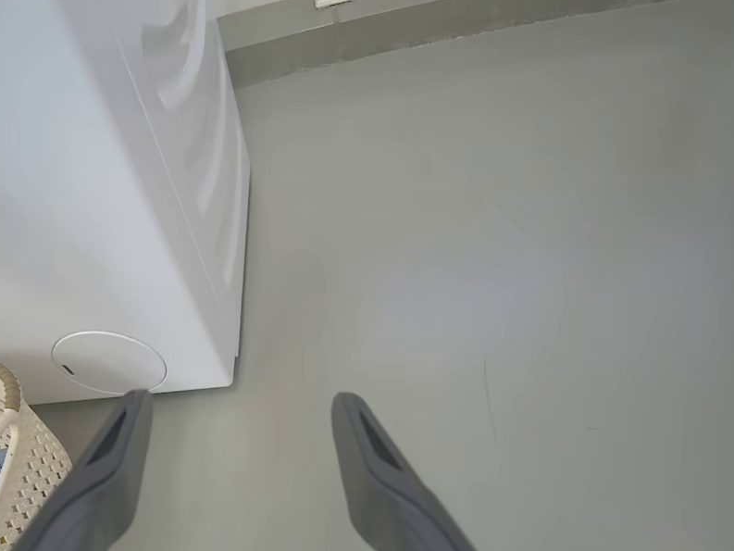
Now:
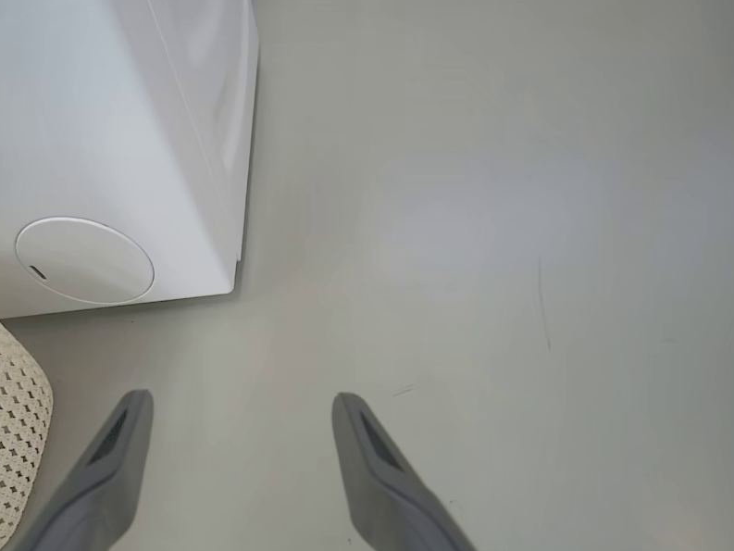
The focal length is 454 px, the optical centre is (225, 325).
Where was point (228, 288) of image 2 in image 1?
[228, 382]
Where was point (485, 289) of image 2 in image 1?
[441, 385]
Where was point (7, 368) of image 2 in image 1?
[42, 453]
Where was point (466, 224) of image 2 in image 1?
[425, 328]
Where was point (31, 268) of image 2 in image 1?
[63, 366]
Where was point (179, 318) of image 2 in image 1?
[186, 406]
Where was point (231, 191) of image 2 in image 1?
[230, 300]
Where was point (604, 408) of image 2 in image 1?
[539, 488]
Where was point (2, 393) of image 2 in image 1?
[37, 475]
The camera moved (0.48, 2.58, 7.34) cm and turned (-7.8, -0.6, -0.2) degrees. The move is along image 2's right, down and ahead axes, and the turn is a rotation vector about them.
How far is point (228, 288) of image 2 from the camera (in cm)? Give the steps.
In image 1: (228, 382)
Lens distortion: small
With the camera's turn undone = (228, 382) rotated by (7.8, 0.6, 0.2) degrees = (233, 320)
Shift in y = 320 - 288 = 32 px
Pixels from centre = 320 - 325 = -5 px
Depth = (focal length * move down - pixels from centre * move ahead) / shift = (454 * 2.58 - (-5) * 7.34) / 32 = (1171.32 - (-36.7)) / 32 = 1208.02 / 32 = 37.8 cm
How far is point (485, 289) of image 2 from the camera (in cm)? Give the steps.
In image 1: (441, 385)
Lens distortion: small
With the camera's turn undone = (441, 385) rotated by (7.8, 0.6, 0.2) degrees = (445, 324)
Shift in x = 445 - 485 = -40 px
Pixels from centre = 445 - 225 = 220 px
Depth = (focal length * move right - pixels from centre * move ahead) / shift = (454 * 0.48 - 220 * 7.34) / (-40) = (217.92 - 1614.8) / (-40) = -1396.88 / (-40) = 34.9 cm
